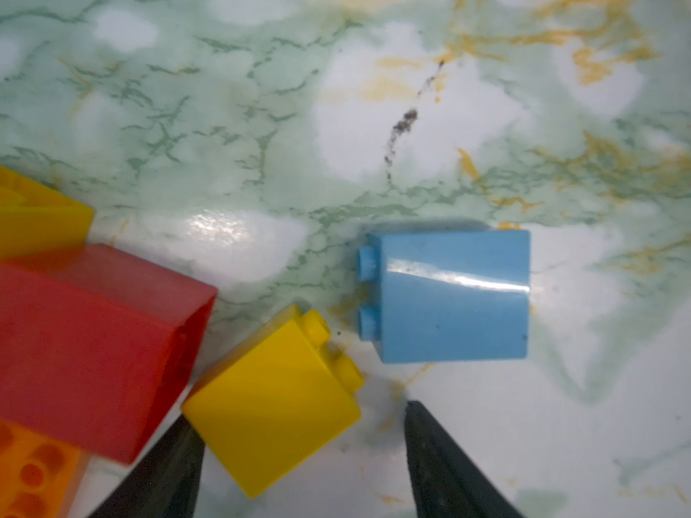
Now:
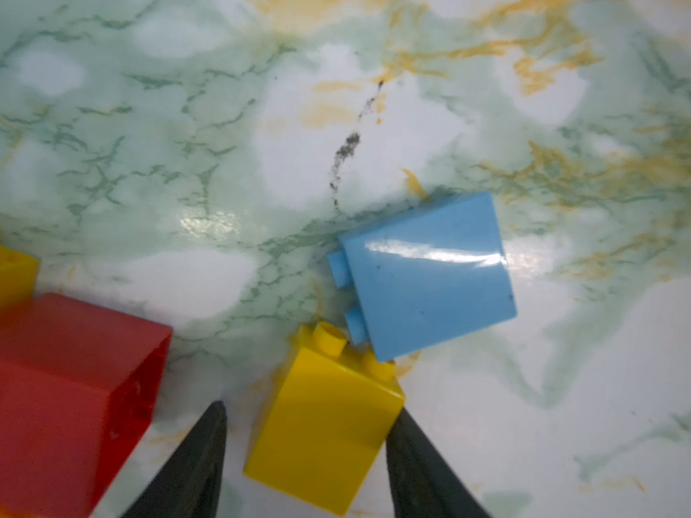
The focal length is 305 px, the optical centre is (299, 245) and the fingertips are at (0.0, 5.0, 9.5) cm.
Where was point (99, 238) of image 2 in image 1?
[154, 193]
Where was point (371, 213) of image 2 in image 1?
[423, 189]
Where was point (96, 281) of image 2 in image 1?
[147, 236]
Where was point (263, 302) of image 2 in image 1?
[309, 270]
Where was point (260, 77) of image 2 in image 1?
[325, 49]
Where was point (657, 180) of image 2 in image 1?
out of view
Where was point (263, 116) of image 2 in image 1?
[325, 87]
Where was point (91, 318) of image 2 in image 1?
[142, 269]
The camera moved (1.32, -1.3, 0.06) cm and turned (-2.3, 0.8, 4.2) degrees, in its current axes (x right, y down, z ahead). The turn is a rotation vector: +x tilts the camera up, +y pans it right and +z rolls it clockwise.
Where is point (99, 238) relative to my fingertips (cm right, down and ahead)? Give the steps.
Same point in image 1: (154, 193)
Lens distortion: small
Without the rotation = (154, 193) rotated by (2.3, -0.8, -4.2) degrees = (144, 191)
Disparity in y = 191 - 238 = -47 px
Pixels from centre = 191 - 245 = -54 px
Depth = (focal length * move down - pixels from centre * move ahead) / disparity = (305 * (-1.3) - (-54) * 0.06) / (-47) = (-396.5 - (-3.24)) / (-47) = -393.26 / (-47) = 8.4 cm
Right of the camera = (x - centre x) * depth / focal length = (99 - 299) * 8.4 / 305 = -5.5 cm
Down from the camera = (y - centre y) * depth / focal length = (238 - 245) * 8.4 / 305 = -0.2 cm
Offset = (right, down, depth) - fingertips = (-5.5, -0.2, 8.4) - (0.0, 5.0, 9.5) = (-5.5, -5.2, -1.1) cm
Would the fingertips close on that exact spot? no
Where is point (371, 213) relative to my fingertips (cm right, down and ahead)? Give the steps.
Same point in image 1: (423, 189)
Lens distortion: small
Without the rotation = (423, 189) rotated by (2.3, -0.8, -4.2) degrees = (414, 168)
Disparity in y = 168 - 213 = -45 px
Pixels from centre = 168 - 245 = -77 px
Depth = (focal length * move down - pixels from centre * move ahead) / disparity = (305 * (-1.3) - (-77) * 0.06) / (-45) = (-396.5 - (-4.62)) / (-45) = -391.88 / (-45) = 8.7 cm
Right of the camera = (x - centre x) * depth / focal length = (371 - 299) * 8.7 / 305 = 2.1 cm
Down from the camera = (y - centre y) * depth / focal length = (213 - 245) * 8.7 / 305 = -0.9 cm
Offset = (right, down, depth) - fingertips = (2.1, -0.9, 8.7) - (0.0, 5.0, 9.5) = (2.1, -5.9, -0.8) cm
Would the fingertips close on that exact spot? no
